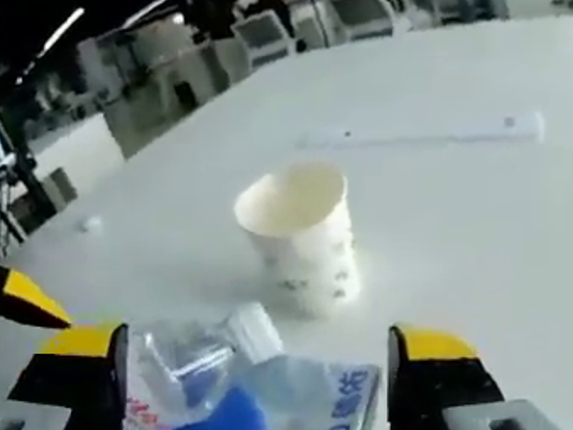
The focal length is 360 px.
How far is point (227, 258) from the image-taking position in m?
0.32

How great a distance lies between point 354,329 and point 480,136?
0.805 ft

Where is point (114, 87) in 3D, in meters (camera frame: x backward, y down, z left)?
(-4.681, -1.889, 2.586)

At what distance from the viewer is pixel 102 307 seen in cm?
31.1

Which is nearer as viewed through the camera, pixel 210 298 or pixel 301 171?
pixel 301 171

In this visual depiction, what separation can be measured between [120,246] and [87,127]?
5.697 feet

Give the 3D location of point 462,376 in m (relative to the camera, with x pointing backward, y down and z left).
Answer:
(-0.076, 0.042, -0.045)

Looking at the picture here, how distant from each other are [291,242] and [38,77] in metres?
5.48

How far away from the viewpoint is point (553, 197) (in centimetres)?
22.3

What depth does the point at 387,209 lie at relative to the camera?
29.3 centimetres

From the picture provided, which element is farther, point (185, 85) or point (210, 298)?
point (185, 85)

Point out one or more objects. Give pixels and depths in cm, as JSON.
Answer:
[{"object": "bottle", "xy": [188, 352], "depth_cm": 16.4}, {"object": "cup", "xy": [301, 237], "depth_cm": 17.7}]

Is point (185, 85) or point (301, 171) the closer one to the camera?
point (301, 171)

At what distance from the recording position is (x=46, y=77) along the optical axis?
4.00 meters

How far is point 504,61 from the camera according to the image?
1.501ft

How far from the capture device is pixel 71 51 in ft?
13.69

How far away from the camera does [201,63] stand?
403.3cm

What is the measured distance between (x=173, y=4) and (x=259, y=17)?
3181 millimetres
